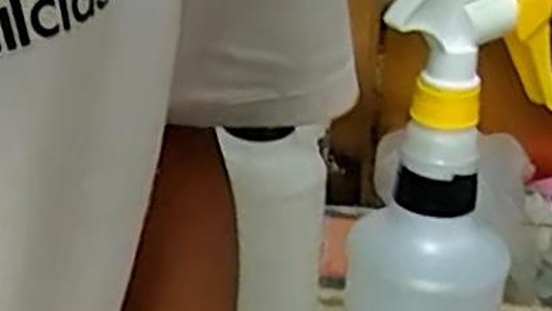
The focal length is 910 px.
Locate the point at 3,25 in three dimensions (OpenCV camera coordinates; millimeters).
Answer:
(-59, -28, 199)

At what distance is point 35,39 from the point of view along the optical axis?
20.5cm

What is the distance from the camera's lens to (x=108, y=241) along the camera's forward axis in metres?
0.252

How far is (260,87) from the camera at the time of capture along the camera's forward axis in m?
0.343

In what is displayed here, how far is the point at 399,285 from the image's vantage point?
17.96 inches

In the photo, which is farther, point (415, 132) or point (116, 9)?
point (415, 132)

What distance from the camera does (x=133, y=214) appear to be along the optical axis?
0.855 feet

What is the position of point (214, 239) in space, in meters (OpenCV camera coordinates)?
(-0.025, 0.035, 0.370)

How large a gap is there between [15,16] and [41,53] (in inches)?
0.44

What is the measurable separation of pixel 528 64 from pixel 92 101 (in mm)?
294

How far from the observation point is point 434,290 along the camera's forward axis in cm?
44.6

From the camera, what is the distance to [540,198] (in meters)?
1.920

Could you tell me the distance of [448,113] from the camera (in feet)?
1.421

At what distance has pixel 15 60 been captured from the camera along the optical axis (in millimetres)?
203

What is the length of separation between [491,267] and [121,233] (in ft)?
0.827

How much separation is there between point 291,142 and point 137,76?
0.313 m

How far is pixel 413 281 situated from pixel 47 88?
281 millimetres

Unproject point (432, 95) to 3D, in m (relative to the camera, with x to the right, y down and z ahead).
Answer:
(0.075, -0.029, 0.433)

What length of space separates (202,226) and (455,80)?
0.466 ft
